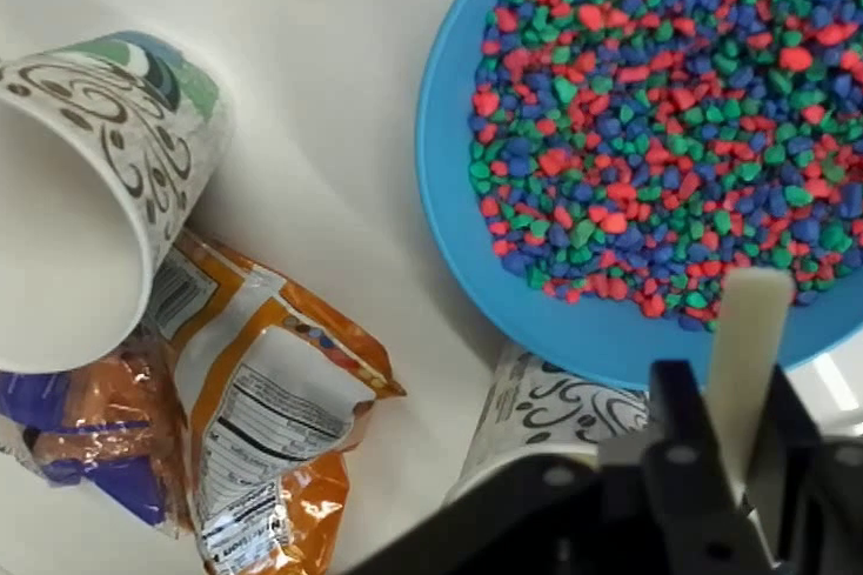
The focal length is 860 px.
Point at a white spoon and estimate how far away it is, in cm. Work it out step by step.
Pixel: (748, 347)
Opposite edges: (709, 374), (767, 389)
Span in the image = √((767 - 709)² + (389 - 374)²) = 60 px
Physical span ≈ 1.1 cm
Distance from the camera = focal length × physical span / span in the image = 860 × 1.1 / 60 = 15.8 cm
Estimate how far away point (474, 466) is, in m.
0.292
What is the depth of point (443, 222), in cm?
28.8
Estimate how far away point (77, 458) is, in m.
0.364
